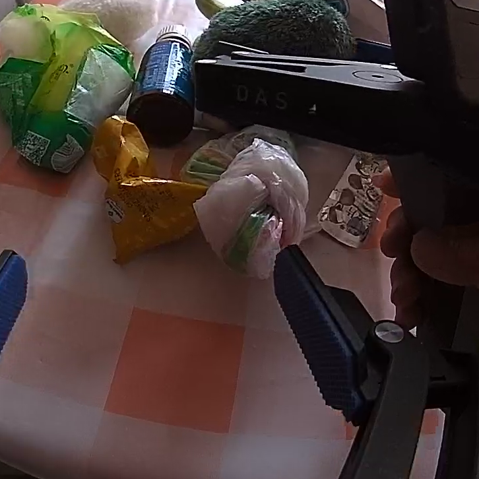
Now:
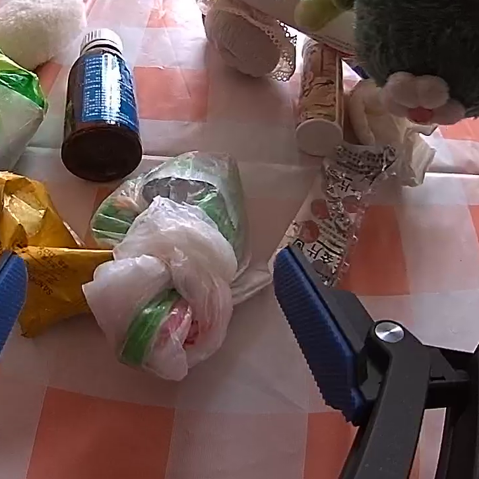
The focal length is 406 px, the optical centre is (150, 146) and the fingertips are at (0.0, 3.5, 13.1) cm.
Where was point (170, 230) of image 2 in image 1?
[269, 159]
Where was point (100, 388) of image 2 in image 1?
[181, 308]
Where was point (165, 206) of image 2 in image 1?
[263, 145]
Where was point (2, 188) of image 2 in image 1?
[120, 128]
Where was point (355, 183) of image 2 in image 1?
[381, 167]
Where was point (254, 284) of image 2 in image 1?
[308, 230]
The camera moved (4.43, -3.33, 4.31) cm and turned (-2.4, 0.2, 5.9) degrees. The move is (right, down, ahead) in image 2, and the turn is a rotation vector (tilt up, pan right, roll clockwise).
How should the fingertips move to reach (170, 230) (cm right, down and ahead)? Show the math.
In image 1: (269, 159)
Lens distortion: small
Without the rotation = (269, 159) rotated by (2.4, -0.2, -5.9) degrees = (267, 130)
Shift in y = 130 - 230 = -100 px
Pixels from centre = 130 - 146 = -16 px
Depth = (focal length · move down - pixels from centre · move ahead) / shift = (406 · (-3.33) - (-16) · 4.31) / (-100) = (-1351.98 - (-68.96)) / (-100) = -1283.02 / (-100) = 12.8 cm
Right of the camera = (x - centre x) · depth / focal length = (170 - 150) · 12.8 / 406 = 0.6 cm
Down from the camera = (y - centre y) · depth / focal length = (230 - 146) · 12.8 / 406 = 2.6 cm
From the fingertips = (right, down, depth) - fingertips = (0.6, 2.6, 12.8) - (0.0, 3.5, 13.1) = (0.6, -0.9, -0.3) cm
Between the fingers? yes
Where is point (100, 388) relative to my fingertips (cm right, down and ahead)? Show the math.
In image 1: (181, 308)
Lens distortion: too large to triangulate
Estimated depth ≈ 15.1 cm
Right of the camera ≈ -2.1 cm
Down from the camera ≈ 10.4 cm
From the fingertips = (right, down, depth) - fingertips = (-2.1, 10.4, 15.1) - (0.0, 3.5, 13.1) = (-2.1, 6.9, 2.0) cm
Between the fingers? no
